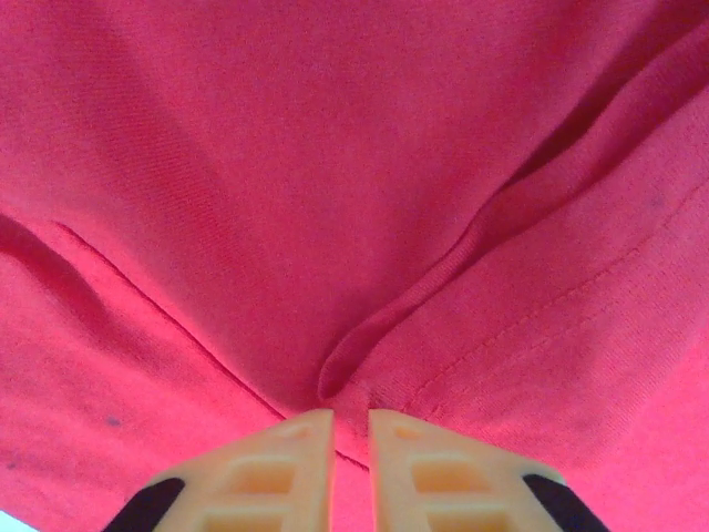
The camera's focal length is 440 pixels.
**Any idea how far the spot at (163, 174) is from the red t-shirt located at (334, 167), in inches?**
~1.3 in

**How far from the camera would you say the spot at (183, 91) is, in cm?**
~7.9 cm

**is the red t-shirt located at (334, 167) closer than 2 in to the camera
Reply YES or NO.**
NO

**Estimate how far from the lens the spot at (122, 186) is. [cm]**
~8.3 cm

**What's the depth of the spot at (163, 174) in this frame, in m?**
~0.083 m

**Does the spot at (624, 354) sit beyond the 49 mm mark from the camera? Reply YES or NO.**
YES

